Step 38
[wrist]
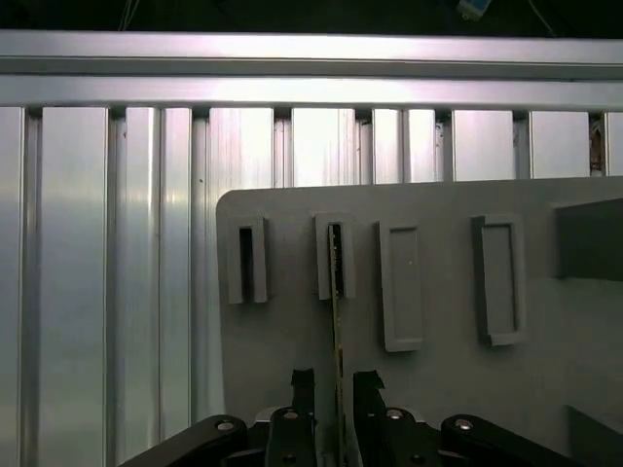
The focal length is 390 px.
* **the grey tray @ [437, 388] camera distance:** 18 cm
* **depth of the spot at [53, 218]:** 18 cm
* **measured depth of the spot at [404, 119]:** 19 cm
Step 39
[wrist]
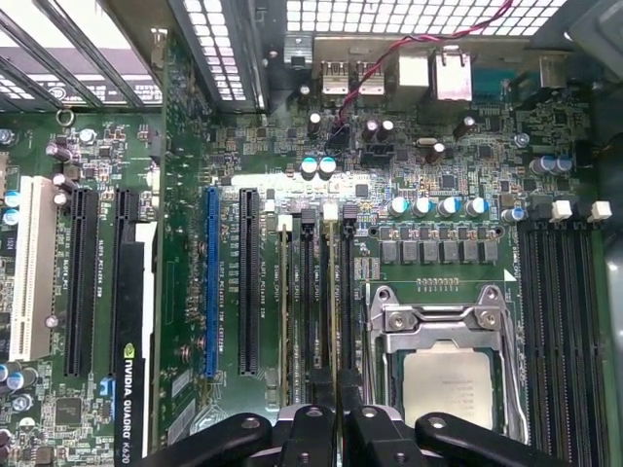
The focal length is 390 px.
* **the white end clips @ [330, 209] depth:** 18 cm
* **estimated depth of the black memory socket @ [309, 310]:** 19 cm
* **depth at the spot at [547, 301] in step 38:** 18 cm
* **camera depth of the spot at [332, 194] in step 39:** 20 cm
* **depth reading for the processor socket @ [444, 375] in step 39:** 19 cm
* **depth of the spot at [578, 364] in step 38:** 18 cm
